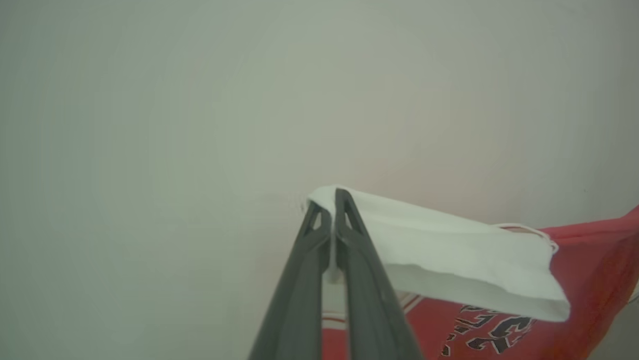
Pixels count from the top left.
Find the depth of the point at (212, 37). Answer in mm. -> approximately 217 millimeters
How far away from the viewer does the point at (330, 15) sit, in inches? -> approximately 9.3 inches
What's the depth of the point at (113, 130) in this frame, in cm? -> approximately 20.5 centimeters
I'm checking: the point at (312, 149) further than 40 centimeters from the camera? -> no
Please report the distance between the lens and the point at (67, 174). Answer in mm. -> approximately 198 millimeters
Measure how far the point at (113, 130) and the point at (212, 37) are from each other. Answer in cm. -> approximately 11.5 centimeters
